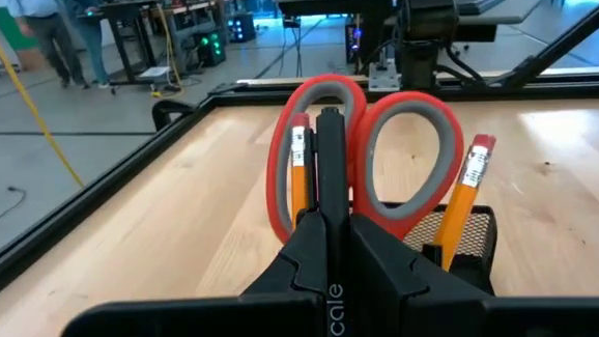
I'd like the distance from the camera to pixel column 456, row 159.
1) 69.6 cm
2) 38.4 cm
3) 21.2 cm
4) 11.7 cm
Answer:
4) 11.7 cm
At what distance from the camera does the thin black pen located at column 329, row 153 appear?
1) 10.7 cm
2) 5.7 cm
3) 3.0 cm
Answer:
1) 10.7 cm
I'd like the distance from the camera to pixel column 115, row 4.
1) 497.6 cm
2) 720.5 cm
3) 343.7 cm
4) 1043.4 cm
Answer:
3) 343.7 cm
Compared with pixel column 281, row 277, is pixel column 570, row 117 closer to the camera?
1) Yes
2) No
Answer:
2) No
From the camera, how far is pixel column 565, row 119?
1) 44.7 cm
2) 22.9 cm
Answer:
1) 44.7 cm
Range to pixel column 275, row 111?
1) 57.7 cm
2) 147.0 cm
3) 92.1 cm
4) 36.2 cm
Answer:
1) 57.7 cm
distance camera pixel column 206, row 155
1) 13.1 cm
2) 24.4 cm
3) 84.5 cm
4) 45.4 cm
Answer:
4) 45.4 cm
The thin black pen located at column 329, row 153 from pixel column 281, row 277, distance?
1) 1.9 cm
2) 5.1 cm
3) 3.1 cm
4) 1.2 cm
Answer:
2) 5.1 cm
